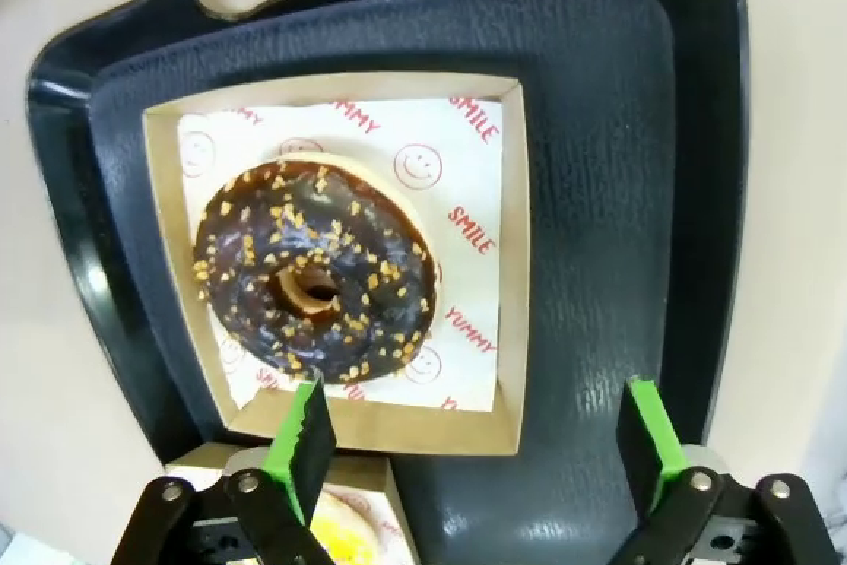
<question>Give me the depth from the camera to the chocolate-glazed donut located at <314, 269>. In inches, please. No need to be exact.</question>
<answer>Around 7 inches.</answer>
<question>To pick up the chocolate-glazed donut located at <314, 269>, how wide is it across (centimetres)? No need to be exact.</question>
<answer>Just about 9 centimetres.</answer>
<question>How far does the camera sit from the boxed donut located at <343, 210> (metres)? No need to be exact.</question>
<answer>The depth is 0.17 metres.</answer>
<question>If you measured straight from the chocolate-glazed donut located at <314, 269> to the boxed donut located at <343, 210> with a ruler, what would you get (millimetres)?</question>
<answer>roughly 26 millimetres</answer>
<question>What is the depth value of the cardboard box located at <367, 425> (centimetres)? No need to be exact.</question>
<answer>The depth is 22 centimetres.</answer>
